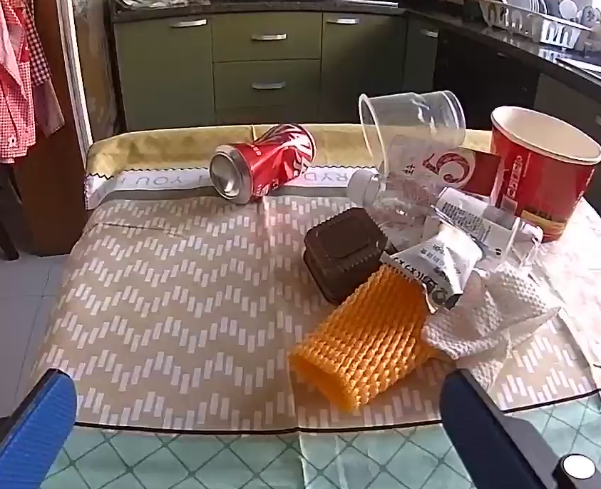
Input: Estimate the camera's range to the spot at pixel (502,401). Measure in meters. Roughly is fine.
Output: 0.26 m
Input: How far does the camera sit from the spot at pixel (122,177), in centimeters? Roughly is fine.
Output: 48 cm
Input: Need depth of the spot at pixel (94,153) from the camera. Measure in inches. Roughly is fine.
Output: 19 in
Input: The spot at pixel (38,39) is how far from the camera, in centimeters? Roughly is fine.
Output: 98 cm
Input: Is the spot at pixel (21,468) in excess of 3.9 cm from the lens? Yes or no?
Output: Yes
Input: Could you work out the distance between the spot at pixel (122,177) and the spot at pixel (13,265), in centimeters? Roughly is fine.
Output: 124 cm
